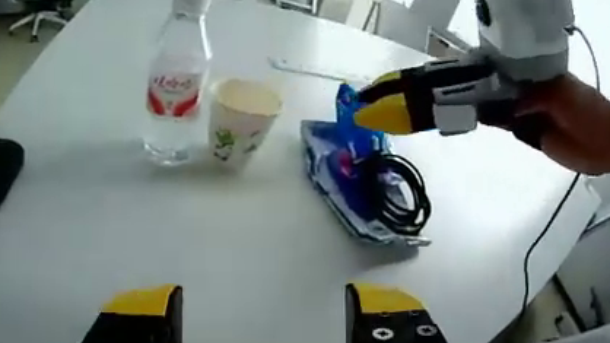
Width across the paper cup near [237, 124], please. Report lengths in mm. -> About 58 mm
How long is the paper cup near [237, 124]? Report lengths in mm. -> About 91 mm
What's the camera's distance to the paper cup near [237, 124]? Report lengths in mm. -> About 286 mm
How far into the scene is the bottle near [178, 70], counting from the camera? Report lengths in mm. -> About 241 mm
